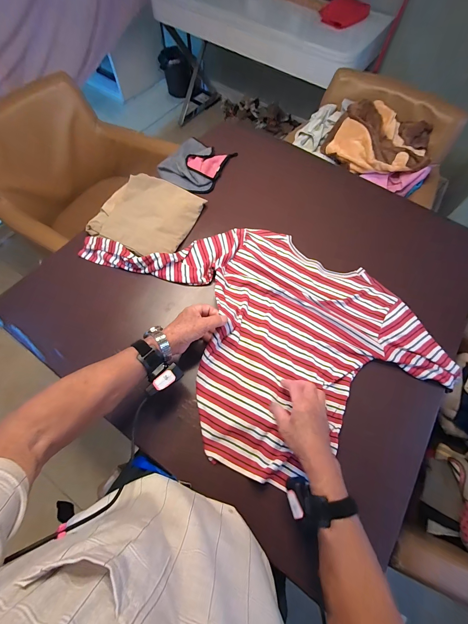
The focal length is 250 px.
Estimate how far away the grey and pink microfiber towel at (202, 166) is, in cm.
81.2
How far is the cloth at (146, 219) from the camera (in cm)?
69.3
